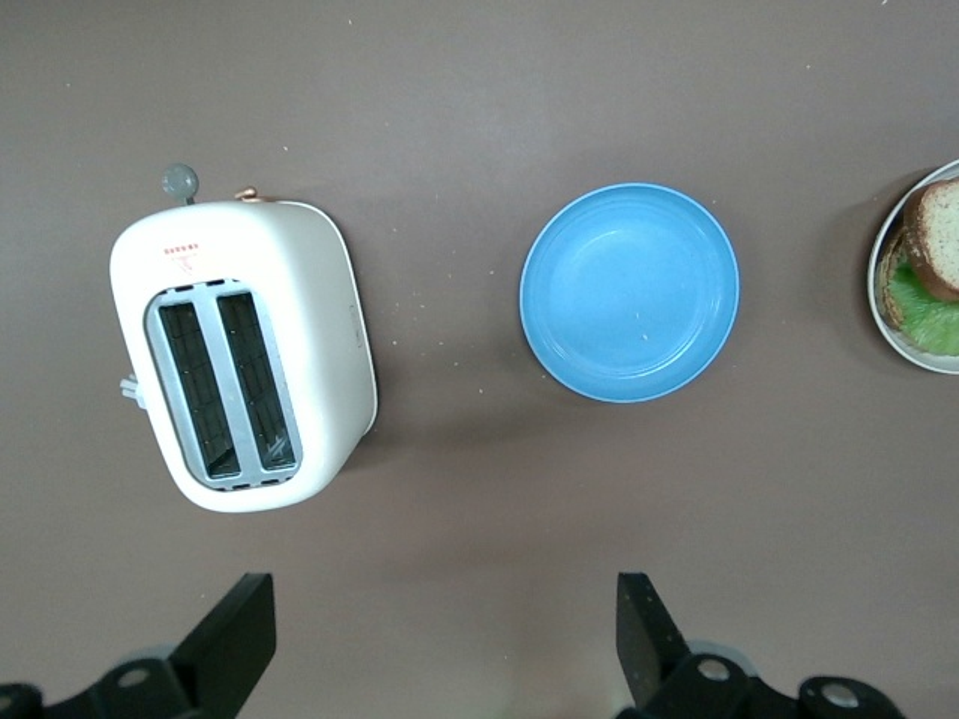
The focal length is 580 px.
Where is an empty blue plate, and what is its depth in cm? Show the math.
Location: (630, 292)
Edges: (550, 372), (710, 212)
Apparent size = sqrt((710 - 550)^2 + (372 - 212)^2) = 226 px
Actual size ≈ 20.0 cm
Depth = focal length * actual size / apparent size = 580 * 20.0 / 226 = 51.3 cm
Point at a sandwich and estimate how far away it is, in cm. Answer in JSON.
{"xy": [937, 249], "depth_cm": 46.8}
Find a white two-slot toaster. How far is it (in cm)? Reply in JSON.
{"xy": [246, 360], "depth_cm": 43.0}
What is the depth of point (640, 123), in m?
0.51
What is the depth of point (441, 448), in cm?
58.6
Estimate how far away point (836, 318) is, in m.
0.55
